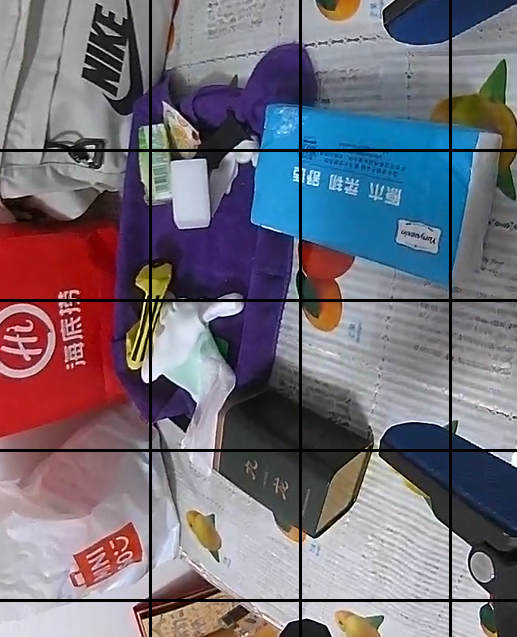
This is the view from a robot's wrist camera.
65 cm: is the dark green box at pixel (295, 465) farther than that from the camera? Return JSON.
{"value": false}
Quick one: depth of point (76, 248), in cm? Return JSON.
{"value_cm": 49}
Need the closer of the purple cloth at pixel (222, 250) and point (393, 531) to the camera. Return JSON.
{"value": "point (393, 531)"}
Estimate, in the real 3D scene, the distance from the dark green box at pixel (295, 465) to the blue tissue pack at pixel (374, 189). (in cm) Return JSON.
{"value_cm": 21}
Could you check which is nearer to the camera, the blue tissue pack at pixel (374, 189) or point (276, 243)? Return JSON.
{"value": "blue tissue pack at pixel (374, 189)"}
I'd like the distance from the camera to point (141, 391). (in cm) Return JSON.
{"value_cm": 53}
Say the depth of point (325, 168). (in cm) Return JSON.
{"value_cm": 27}
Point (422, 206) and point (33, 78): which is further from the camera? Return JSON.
{"value": "point (33, 78)"}
